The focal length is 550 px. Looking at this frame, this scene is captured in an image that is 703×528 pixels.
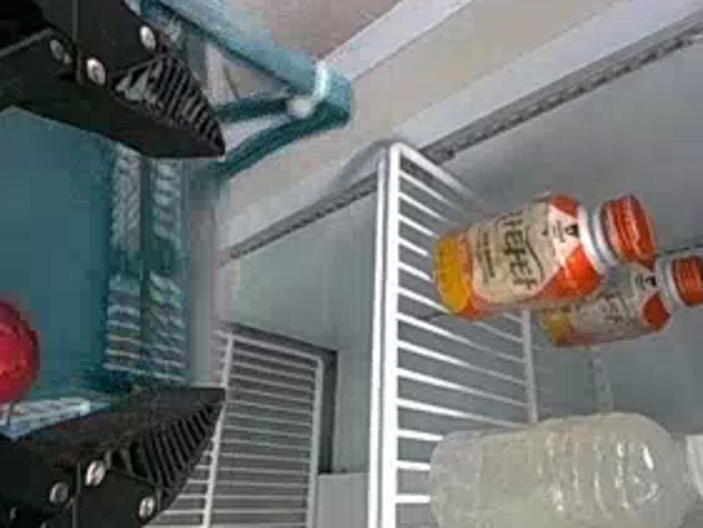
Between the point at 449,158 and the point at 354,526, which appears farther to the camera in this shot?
the point at 354,526

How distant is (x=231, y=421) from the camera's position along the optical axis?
2.527 ft

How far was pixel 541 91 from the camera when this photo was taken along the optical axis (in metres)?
0.326

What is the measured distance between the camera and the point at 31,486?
10.8cm

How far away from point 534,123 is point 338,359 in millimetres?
641

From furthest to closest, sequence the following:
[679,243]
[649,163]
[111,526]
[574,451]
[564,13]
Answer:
[679,243] → [649,163] → [564,13] → [574,451] → [111,526]

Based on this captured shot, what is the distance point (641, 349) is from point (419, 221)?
32.1cm

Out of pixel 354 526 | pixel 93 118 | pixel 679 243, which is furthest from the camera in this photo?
pixel 354 526

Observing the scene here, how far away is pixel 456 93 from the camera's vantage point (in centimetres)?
33.3

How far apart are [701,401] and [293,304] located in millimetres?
472

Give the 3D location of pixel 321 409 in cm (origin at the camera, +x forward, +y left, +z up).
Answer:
(88.2, 4.6, -23.3)

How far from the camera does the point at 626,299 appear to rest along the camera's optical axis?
1.294 feet

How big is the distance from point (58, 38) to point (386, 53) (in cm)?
22.7

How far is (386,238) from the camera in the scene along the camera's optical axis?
33.6 cm

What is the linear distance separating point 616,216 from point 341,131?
0.626 feet

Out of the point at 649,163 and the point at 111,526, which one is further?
the point at 649,163

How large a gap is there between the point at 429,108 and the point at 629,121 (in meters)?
0.136

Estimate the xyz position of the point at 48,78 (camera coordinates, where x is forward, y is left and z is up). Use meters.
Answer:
(0.126, 0.066, 0.041)

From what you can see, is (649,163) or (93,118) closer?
(93,118)

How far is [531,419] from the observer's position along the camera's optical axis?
15.73 inches

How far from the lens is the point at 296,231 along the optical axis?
518 mm

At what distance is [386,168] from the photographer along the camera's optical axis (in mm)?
361

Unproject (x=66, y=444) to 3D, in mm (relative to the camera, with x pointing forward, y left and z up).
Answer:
(127, 63, -40)
